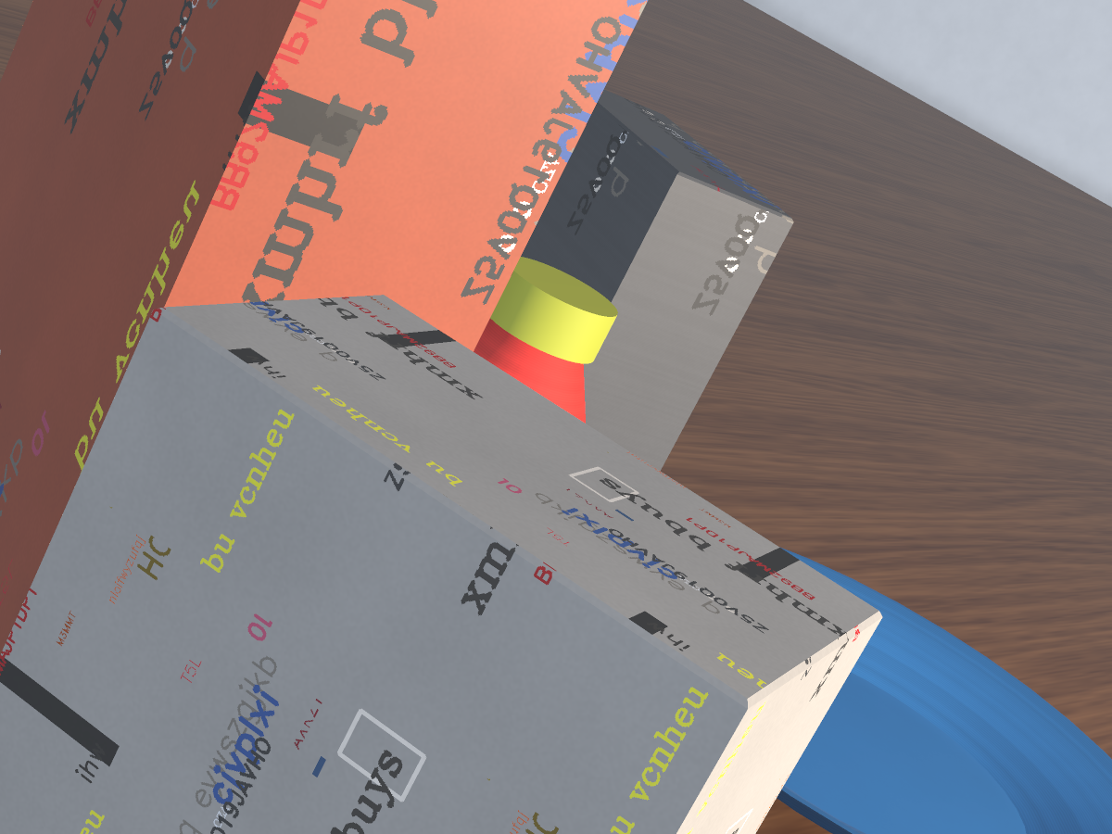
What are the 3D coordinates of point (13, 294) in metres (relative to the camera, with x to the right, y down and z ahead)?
(-0.116, -0.026, 0.423)

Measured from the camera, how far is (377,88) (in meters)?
0.347

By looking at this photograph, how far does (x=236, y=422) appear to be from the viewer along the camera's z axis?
26.5 cm

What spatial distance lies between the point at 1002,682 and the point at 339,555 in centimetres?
55.7

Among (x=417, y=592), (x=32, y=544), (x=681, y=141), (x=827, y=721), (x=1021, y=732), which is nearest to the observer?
(x=417, y=592)

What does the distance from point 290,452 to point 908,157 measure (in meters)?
2.688

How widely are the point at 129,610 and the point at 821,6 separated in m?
4.275

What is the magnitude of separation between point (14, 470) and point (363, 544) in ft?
0.522

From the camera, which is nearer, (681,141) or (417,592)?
(417,592)

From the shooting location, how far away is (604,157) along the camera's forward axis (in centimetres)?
56.5

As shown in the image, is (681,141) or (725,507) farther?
(725,507)

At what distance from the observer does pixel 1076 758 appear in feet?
2.425

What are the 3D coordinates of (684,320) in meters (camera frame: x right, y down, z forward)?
(0.036, -0.027, 0.551)

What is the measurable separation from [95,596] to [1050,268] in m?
2.248

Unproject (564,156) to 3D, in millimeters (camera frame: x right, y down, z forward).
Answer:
(2, -48, 369)

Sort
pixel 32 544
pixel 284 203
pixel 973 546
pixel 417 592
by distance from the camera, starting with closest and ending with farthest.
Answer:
1. pixel 417 592
2. pixel 284 203
3. pixel 32 544
4. pixel 973 546

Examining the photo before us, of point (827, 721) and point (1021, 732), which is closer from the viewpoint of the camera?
point (827, 721)

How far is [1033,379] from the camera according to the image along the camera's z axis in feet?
5.249

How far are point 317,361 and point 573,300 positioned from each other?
199mm

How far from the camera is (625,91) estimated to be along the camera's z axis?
2.046 metres

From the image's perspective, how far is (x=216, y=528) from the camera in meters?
0.268

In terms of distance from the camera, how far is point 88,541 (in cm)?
27.6

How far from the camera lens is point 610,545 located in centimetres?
26.6
